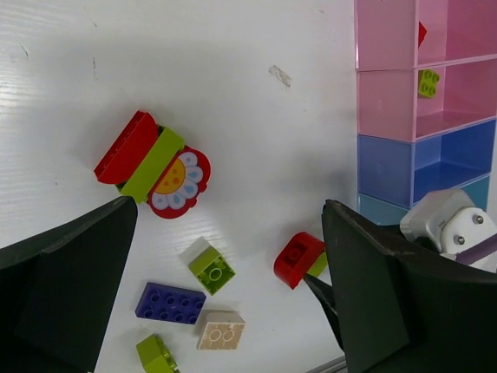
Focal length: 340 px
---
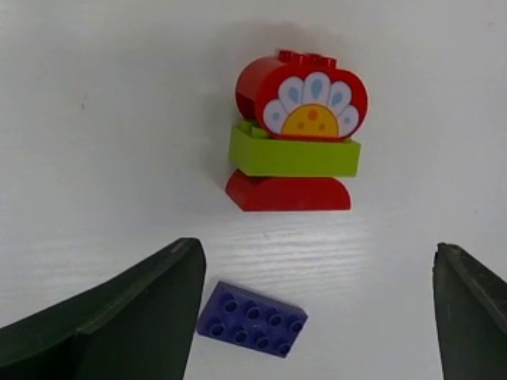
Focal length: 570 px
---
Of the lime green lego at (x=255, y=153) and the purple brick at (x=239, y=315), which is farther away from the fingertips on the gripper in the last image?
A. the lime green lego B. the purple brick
B
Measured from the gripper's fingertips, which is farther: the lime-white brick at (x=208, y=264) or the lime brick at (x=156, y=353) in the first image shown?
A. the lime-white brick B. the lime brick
B
